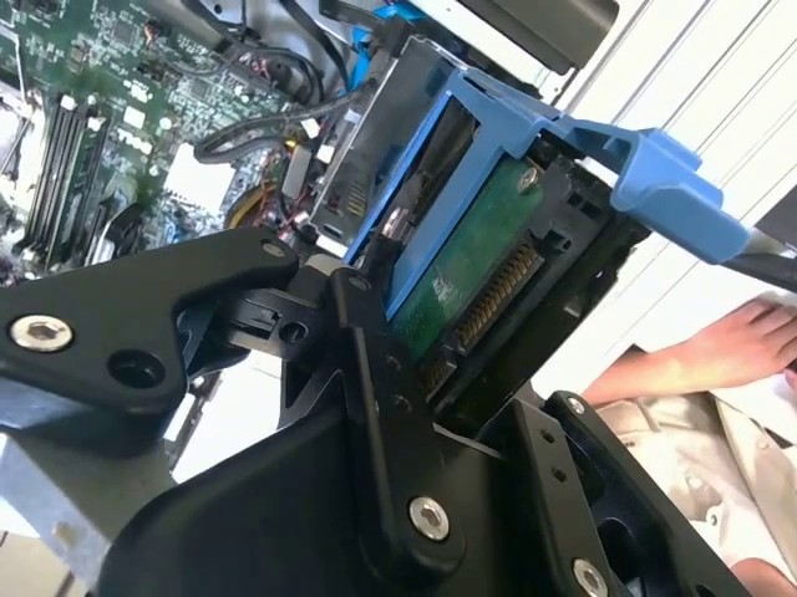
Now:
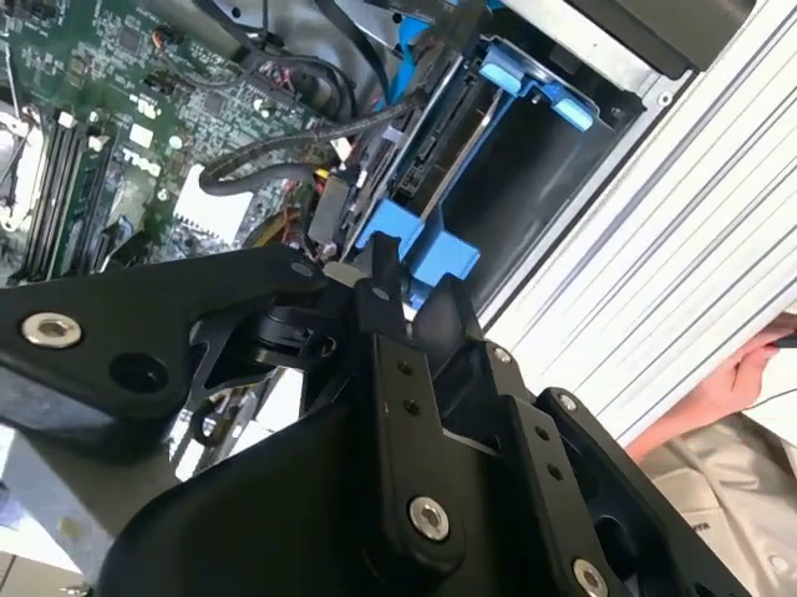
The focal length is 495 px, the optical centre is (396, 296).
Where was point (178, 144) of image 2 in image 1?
[168, 125]
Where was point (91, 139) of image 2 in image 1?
[90, 120]
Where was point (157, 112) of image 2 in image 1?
[149, 96]
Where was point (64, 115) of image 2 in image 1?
[66, 98]
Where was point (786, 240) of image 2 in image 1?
hidden
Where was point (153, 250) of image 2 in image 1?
[146, 221]
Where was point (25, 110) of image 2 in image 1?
[29, 93]
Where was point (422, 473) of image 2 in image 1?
on the gripper
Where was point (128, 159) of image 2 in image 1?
[123, 139]
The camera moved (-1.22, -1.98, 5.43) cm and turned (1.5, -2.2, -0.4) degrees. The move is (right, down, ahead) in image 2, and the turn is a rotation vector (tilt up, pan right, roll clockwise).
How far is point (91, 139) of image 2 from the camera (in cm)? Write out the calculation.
Match in image 1: (90, 120)
Lens distortion: small
Corrected for the turn = (90, 120) rotated by (-1.5, 2.2, 0.4) degrees = (119, 136)
Disparity in x = 119 − 91 = 28 px
Pixels from centre = 119 − 396 = -277 px
Depth = (focal length × move right − pixels from centre × move ahead) ÷ disparity = (495 × (-1.22) − (-277) × 5.43) ÷ 28 = (-603.9 − (-1504.11)) ÷ 28 = 900.21 ÷ 28 = 32.2 cm
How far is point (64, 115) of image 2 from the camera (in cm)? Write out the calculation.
Match in image 1: (66, 98)
Lens distortion: small
Corrected for the turn = (66, 98) rotated by (-1.5, 2.2, 0.4) degrees = (97, 115)
Disparity in x = 97 − 64 = 33 px
Pixels from centre = 97 − 396 = -299 px
Depth = (focal length × move right − pixels from centre × move ahead) ÷ disparity = (495 × (-1.22) − (-299) × 5.43) ÷ 33 = (-603.9 − (-1623.57)) ÷ 33 = 1019.67 ÷ 33 = 30.9 cm
